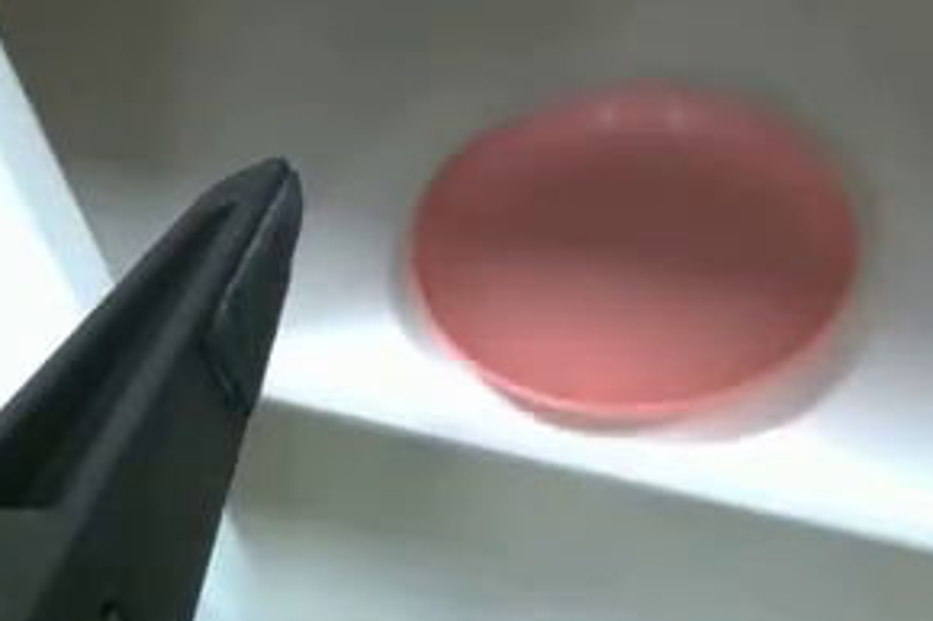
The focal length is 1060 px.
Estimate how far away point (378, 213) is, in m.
0.431
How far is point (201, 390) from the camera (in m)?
0.097
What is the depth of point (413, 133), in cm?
46.3
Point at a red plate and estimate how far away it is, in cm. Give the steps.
Location: (635, 252)
Edge pixels: (406, 257), (860, 257)
Size in the image = 860 − 406 = 454 px
True size ≈ 16.9 cm
Distance = focal length × true size / size in the image = 1060 × 16.9 / 454 = 39.5 cm
